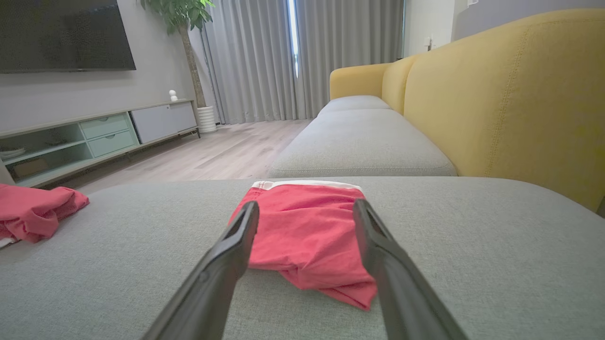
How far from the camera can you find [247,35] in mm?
3409

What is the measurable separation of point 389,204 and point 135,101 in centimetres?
308.3

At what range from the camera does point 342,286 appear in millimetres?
219

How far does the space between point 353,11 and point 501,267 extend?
3.752 metres

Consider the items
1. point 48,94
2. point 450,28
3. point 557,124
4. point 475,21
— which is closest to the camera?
point 557,124

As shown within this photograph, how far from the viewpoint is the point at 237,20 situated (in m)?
3.345

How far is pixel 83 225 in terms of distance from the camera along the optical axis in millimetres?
403

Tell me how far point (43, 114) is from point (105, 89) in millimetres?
615

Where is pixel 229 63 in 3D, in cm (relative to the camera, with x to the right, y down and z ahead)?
(-115.6, -196.5, 361.6)

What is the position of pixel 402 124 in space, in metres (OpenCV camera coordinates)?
(0.448, -0.291, 1.045)

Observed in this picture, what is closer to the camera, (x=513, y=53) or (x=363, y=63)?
(x=513, y=53)

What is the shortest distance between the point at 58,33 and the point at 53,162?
1.038 m

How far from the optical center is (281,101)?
370.0 cm

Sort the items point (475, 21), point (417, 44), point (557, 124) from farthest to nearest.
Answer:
point (417, 44) → point (475, 21) → point (557, 124)

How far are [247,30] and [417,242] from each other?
4.028 meters

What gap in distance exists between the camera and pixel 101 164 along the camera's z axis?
2.242m

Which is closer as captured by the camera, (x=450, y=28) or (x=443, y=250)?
(x=443, y=250)

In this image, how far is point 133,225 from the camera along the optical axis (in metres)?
0.385

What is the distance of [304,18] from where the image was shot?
318.3 cm

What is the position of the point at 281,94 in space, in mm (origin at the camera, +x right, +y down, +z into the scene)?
(-330, -1484, 3659)

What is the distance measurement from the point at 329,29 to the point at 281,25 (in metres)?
0.677

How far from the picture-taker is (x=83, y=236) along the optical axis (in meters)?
0.367

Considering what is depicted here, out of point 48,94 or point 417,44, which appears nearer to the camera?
point 48,94
